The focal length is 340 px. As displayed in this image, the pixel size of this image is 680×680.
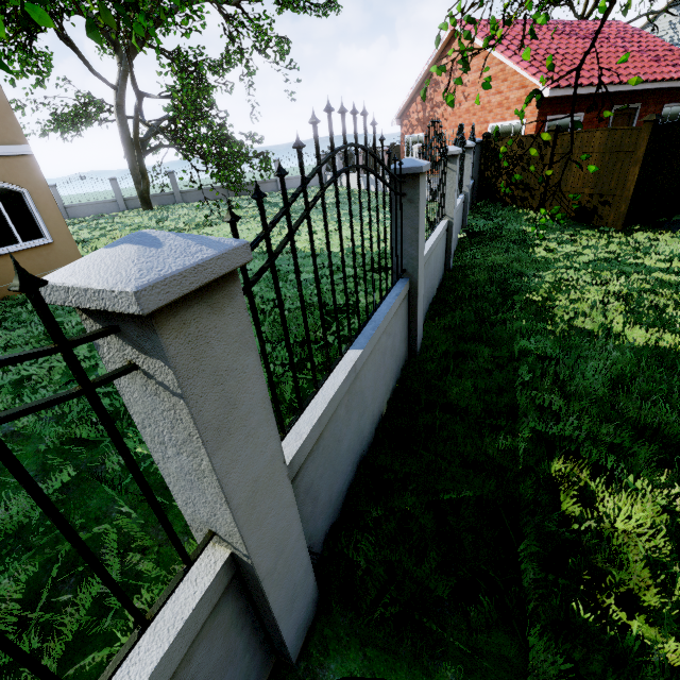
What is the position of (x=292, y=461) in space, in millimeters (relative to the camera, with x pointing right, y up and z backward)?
(-282, -725, -2025)

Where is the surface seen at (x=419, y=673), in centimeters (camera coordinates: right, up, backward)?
(48, -200, -204)

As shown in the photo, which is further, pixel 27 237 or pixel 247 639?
pixel 27 237

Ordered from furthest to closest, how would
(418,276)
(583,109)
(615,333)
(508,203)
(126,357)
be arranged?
(583,109) → (508,203) → (615,333) → (418,276) → (126,357)

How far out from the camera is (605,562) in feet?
7.68

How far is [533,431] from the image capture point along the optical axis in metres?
3.39

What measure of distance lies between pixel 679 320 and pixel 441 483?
16.0 feet

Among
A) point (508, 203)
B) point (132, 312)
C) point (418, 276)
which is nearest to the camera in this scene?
point (132, 312)

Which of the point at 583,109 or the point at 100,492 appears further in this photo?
the point at 583,109

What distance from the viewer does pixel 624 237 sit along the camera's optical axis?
8859 millimetres

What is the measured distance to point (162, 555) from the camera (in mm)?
2781

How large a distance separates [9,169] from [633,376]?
13.3m

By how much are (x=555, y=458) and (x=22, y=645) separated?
429 cm

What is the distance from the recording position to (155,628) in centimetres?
133

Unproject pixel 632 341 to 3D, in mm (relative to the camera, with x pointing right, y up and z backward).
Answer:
(4015, -22, -4664)

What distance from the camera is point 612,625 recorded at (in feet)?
6.58

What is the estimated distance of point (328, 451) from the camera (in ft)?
8.48

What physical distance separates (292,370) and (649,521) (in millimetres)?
2784

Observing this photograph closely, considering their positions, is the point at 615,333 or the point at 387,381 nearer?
the point at 387,381

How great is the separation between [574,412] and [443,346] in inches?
75.8

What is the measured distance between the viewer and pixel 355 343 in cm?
311

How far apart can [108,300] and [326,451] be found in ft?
6.44

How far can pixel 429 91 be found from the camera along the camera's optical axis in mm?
18000
